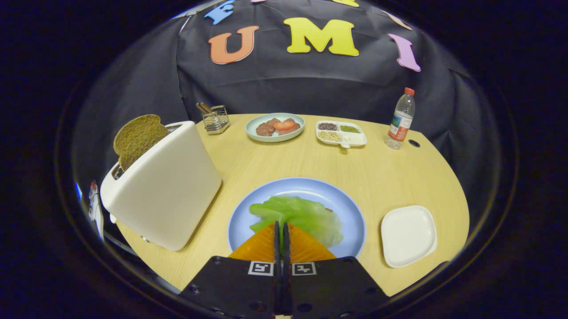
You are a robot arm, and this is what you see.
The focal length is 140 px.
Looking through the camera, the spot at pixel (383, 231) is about 17 cm away.
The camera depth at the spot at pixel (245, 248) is 9 cm.
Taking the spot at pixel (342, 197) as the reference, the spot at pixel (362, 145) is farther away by 19 cm.
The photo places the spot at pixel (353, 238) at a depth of 16 cm.
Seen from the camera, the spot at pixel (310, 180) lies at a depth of 25 cm.
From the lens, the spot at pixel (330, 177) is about 30 cm away.
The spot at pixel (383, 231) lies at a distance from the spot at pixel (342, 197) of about 11 cm.
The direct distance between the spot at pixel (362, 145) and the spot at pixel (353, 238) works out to 34 cm.
